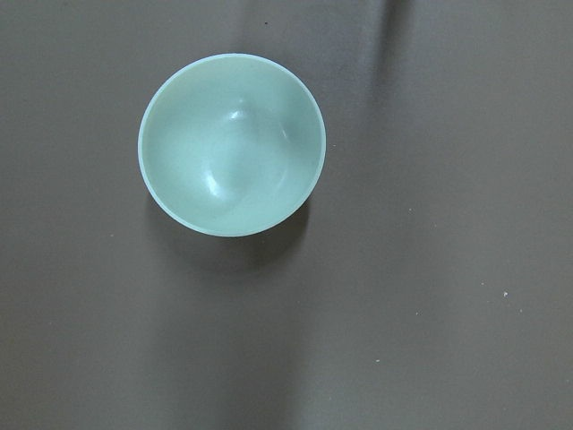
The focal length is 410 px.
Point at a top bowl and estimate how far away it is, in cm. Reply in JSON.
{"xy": [231, 148], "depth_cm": 35.1}
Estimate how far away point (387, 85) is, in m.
0.356
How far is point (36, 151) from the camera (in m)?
0.358
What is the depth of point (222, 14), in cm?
36.9
